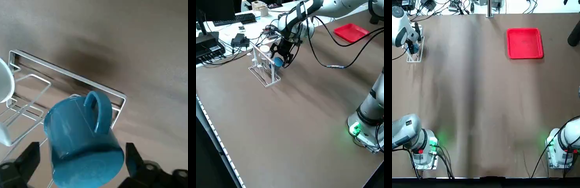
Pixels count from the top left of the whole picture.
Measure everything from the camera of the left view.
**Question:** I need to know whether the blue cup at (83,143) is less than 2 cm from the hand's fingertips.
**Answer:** nope

